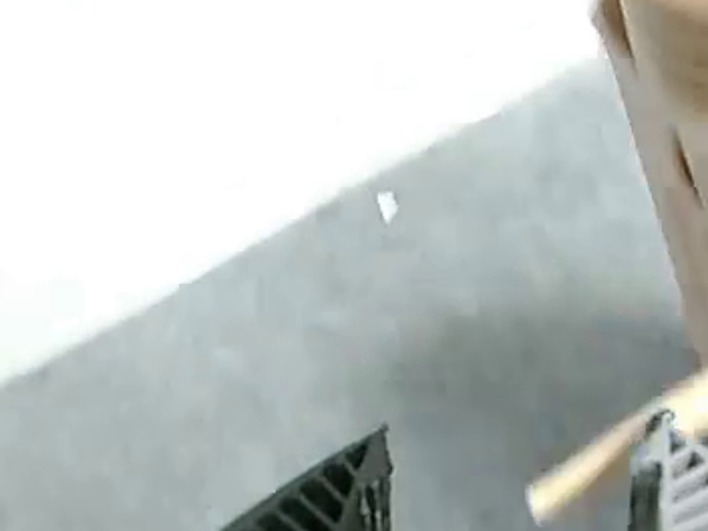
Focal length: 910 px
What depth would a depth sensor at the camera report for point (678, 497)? about 0.102m
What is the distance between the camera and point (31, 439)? about 0.440m
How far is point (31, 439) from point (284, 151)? about 0.181m
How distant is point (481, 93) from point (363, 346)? about 0.153m
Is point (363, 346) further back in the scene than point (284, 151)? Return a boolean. false
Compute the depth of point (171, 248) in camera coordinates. about 0.464m
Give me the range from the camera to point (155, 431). about 0.406m
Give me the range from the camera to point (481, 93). about 0.456m
